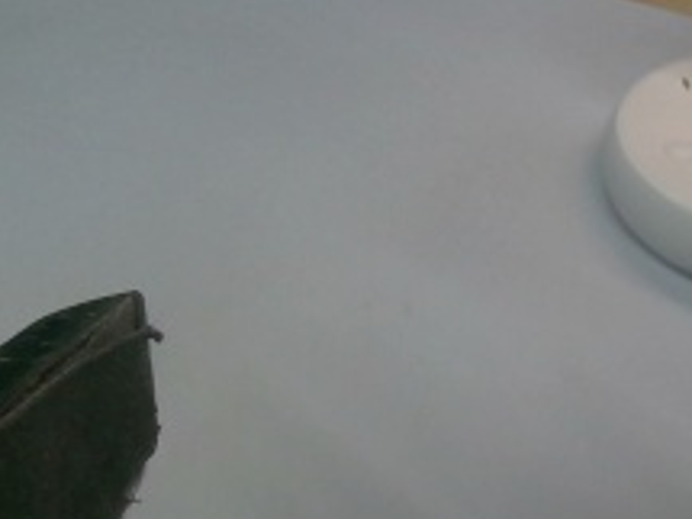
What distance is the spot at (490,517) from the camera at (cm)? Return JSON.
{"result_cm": 17.9}
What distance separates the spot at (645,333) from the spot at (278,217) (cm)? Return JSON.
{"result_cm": 14.4}
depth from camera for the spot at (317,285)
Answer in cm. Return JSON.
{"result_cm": 25.0}
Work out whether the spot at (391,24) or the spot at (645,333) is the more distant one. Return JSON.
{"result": "spot at (391,24)"}
